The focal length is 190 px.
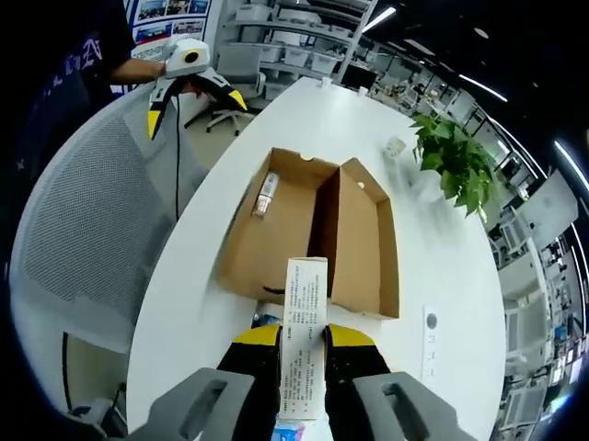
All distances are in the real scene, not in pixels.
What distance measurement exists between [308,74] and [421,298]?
2.299 meters

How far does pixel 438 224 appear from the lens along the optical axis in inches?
21.87

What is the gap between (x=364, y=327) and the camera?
32.2 cm

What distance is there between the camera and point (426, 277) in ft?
1.387

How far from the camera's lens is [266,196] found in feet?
1.247

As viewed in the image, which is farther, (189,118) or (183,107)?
(189,118)

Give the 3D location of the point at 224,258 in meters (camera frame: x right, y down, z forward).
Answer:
(-0.105, 0.030, 0.239)

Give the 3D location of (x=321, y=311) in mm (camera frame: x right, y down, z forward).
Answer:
(11, 48, 115)

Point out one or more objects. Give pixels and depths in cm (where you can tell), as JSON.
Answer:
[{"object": "grey mesh chair", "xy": [83, 230]}, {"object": "plant", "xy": [456, 160], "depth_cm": 40.8}, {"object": "white carton", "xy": [305, 335], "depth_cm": 10.7}, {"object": "open shoe box", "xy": [313, 234], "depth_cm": 39.5}, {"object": "table", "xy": [184, 312], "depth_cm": 25.6}]

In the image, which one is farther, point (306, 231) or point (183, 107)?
point (183, 107)

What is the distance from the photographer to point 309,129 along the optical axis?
63.5 cm

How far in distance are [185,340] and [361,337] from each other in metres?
0.286

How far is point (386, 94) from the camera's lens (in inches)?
166.87

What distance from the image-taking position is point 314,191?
18.08 inches

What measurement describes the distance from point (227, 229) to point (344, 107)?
966mm

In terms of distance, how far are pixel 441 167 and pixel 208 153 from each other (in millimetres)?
1766

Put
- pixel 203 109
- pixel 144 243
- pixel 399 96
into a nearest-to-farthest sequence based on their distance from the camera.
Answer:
pixel 144 243 → pixel 203 109 → pixel 399 96

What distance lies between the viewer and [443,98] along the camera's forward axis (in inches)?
144.43
